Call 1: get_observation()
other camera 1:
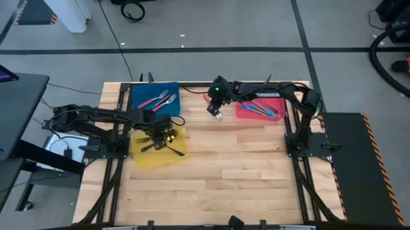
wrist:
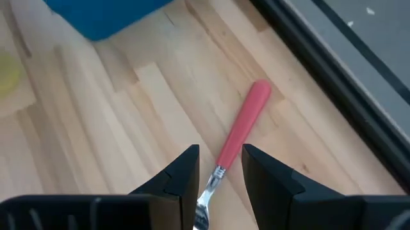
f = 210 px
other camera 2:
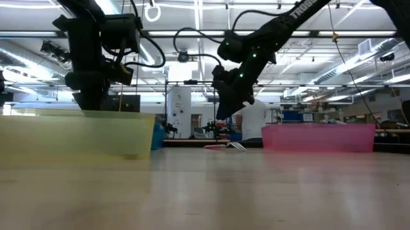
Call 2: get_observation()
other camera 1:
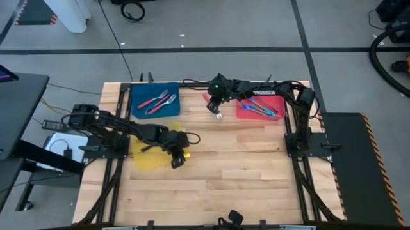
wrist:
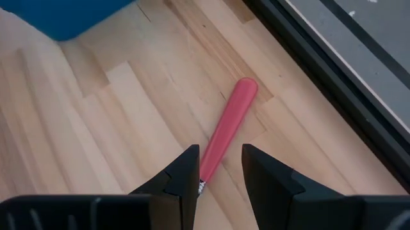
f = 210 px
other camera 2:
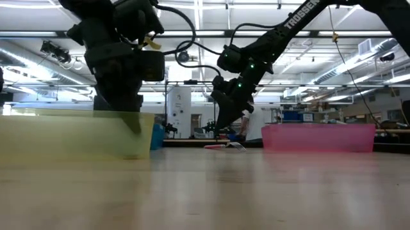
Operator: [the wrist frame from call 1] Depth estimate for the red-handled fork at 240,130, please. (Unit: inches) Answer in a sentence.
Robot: The camera is 7.4 in from the red-handled fork at 240,130.
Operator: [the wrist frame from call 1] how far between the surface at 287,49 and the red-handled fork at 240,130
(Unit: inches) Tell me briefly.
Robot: 4.3 in
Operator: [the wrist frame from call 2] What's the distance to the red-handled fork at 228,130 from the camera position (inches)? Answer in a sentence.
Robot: The depth is 6.6 in.
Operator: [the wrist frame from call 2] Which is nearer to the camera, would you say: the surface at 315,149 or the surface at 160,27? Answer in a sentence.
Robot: The surface at 315,149 is nearer the lens.
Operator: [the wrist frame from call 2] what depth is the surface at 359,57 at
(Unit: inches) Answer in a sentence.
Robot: The surface at 359,57 sits about 7.5 in away.
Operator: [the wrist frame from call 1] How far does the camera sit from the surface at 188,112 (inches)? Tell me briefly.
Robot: Around 7.9 in.
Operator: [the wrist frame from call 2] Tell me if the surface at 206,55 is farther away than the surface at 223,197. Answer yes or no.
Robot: yes
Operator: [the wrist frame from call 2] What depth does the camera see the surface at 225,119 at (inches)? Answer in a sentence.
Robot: That's 6.7 in.
